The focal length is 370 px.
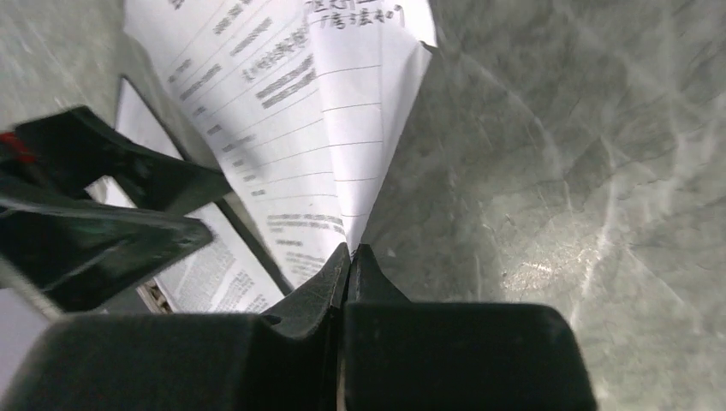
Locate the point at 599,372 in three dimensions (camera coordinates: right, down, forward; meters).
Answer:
(0.105, 0.077, 0.168)

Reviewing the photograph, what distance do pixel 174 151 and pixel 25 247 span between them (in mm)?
155

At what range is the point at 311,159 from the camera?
22.3cm

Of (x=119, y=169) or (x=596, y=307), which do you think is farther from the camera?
(x=119, y=169)

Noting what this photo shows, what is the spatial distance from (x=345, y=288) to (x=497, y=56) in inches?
4.41

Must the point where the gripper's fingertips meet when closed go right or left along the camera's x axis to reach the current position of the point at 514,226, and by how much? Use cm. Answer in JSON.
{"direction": "right", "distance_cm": 7.2}

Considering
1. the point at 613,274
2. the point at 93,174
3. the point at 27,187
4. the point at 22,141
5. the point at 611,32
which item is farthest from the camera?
the point at 93,174

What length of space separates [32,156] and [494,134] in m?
0.26

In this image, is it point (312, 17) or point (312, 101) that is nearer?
point (312, 17)

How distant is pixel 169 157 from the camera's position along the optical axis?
269mm

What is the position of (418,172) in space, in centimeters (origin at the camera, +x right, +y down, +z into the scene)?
(2.5, -1.6, 18.9)

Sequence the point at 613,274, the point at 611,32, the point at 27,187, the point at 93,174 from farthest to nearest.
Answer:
1. the point at 93,174
2. the point at 27,187
3. the point at 613,274
4. the point at 611,32

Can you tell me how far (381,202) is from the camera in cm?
20.9

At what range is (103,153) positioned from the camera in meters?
0.26

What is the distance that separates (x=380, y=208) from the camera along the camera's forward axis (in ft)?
0.69

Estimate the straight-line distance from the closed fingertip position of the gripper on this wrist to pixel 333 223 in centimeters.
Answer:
8.3

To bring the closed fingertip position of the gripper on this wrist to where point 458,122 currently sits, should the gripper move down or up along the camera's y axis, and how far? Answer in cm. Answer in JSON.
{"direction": "up", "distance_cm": 5.6}

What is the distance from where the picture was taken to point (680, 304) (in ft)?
0.46

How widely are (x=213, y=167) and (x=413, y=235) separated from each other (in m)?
0.18

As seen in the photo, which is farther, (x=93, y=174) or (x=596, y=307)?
(x=93, y=174)

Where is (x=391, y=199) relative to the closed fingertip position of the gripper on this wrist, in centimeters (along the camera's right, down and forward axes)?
(1.8, -2.1, 5.5)

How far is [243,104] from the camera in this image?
0.24 m

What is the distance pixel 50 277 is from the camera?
0.595 feet

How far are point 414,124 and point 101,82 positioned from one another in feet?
1.14

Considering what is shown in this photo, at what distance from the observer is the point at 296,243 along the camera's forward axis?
0.856 ft

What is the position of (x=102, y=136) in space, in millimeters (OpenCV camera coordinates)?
(-186, -47, 256)

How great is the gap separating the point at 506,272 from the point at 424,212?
0.163 ft
